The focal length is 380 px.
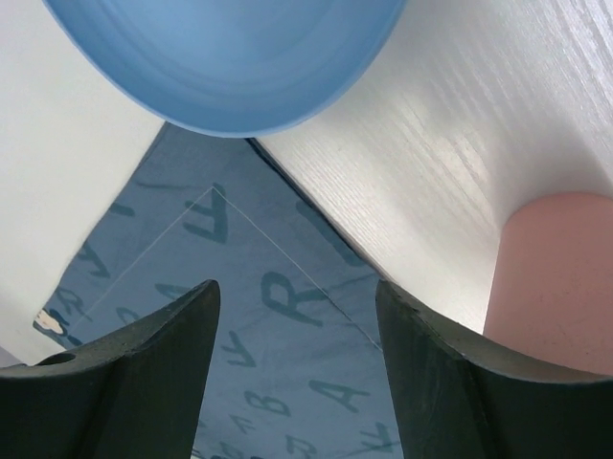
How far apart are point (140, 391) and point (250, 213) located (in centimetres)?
19.3

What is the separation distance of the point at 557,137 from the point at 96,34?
23.9 centimetres

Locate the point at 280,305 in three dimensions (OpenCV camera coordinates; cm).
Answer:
(-2.2, 6.1, 31.3)

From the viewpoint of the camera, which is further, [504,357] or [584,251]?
[584,251]

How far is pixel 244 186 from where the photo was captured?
0.25 metres

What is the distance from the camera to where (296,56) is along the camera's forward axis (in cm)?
18.5

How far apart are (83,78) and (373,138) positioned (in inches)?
7.80

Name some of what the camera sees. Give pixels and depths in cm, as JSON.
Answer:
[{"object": "plate", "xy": [230, 57], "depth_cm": 20.0}]

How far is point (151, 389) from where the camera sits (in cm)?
8.2

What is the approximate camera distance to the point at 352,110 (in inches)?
7.63

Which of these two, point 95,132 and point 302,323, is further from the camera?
point 302,323

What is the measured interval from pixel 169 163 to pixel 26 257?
31.8 centimetres

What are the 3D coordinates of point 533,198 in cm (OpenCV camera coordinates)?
(11.4, -1.7, 18.7)

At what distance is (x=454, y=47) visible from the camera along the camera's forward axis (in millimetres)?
160

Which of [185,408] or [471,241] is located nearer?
[185,408]

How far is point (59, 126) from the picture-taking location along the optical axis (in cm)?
28.5

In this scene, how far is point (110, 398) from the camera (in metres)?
0.06

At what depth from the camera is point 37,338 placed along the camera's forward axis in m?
0.63
